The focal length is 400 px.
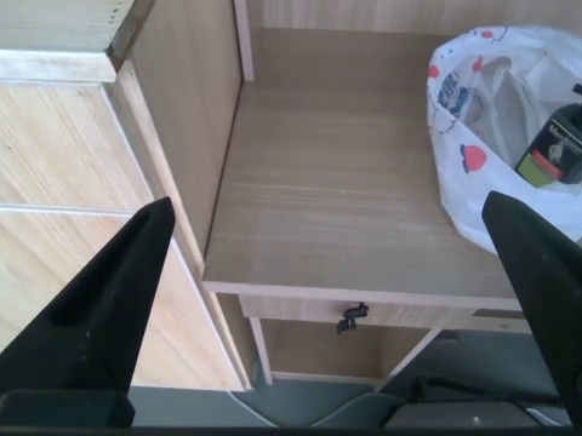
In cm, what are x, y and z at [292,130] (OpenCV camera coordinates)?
(0.5, -12.0, 55.6)

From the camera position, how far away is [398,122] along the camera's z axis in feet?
1.861

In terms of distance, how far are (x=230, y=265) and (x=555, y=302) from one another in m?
0.367

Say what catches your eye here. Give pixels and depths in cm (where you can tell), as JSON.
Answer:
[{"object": "pump bottle", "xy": [568, 131], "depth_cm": 43.1}, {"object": "lock", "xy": [353, 317], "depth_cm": 47.1}, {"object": "bag", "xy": [532, 121]}]

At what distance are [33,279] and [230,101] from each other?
0.328 meters

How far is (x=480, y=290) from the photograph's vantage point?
425mm

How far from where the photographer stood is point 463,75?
1.829ft

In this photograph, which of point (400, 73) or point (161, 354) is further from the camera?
point (161, 354)

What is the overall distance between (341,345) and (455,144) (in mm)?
708

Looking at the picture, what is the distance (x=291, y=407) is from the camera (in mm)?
1032

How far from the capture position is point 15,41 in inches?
8.44

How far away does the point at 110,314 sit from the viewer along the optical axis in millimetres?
88

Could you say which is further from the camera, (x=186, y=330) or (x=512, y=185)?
(x=186, y=330)

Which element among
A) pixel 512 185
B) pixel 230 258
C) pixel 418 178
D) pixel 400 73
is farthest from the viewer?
pixel 400 73

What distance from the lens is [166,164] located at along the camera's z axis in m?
0.311

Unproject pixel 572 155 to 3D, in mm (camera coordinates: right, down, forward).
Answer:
(309, -68, 435)

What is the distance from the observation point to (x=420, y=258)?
446mm

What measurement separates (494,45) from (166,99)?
444mm
